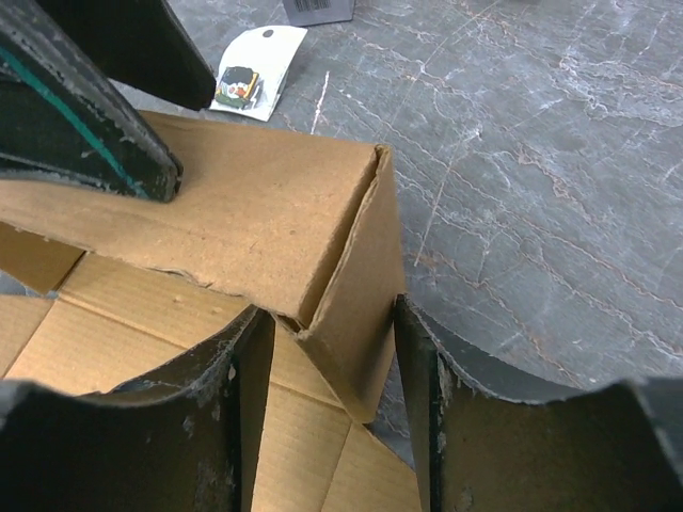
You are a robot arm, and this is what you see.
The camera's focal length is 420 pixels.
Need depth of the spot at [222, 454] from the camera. 80 millimetres
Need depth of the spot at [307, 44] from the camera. 274 millimetres
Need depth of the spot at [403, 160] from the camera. 213 millimetres
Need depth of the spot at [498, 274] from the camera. 175 millimetres
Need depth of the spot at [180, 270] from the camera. 93 millimetres
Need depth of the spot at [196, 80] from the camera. 135 millimetres
